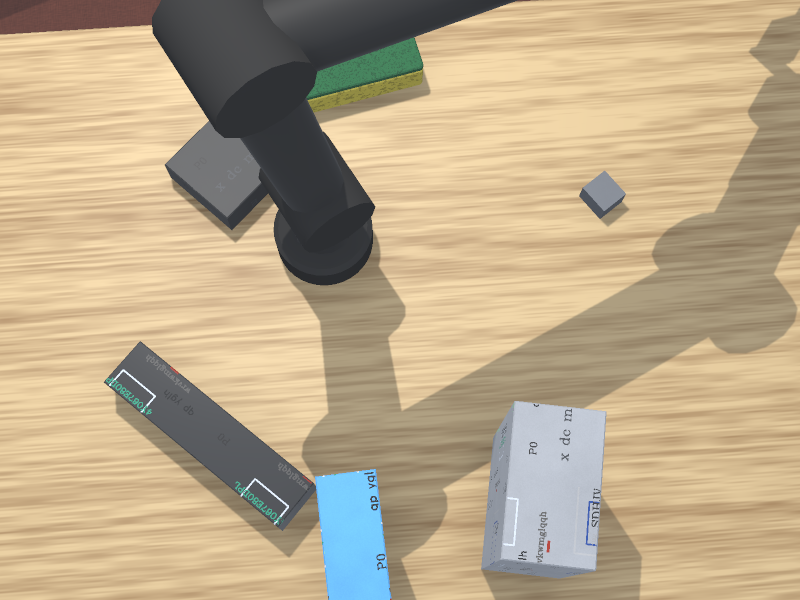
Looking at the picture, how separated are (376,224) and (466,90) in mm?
141

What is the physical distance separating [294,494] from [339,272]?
17.3 cm

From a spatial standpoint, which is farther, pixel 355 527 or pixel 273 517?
pixel 273 517

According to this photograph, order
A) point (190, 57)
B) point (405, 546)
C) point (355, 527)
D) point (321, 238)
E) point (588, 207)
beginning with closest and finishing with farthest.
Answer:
point (190, 57), point (355, 527), point (321, 238), point (405, 546), point (588, 207)

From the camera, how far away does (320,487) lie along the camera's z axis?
0.67 meters

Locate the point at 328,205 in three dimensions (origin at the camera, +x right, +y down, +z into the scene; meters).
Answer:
(-0.049, -0.065, 0.767)

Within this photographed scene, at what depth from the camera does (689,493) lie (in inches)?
33.57

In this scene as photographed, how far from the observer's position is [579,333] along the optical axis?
2.906 ft

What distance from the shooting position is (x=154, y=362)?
2.751ft

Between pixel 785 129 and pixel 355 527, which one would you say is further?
pixel 785 129

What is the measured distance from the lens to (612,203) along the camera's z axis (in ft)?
2.94

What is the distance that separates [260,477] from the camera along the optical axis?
2.677 ft

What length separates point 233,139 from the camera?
89.6 cm

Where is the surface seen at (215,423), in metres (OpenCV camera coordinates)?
(-0.136, 0.091, 0.826)

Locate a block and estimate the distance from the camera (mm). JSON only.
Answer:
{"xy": [602, 194], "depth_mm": 898}

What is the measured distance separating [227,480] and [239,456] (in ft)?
0.06

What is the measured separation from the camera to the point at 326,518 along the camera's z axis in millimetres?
665

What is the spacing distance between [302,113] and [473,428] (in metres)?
0.33
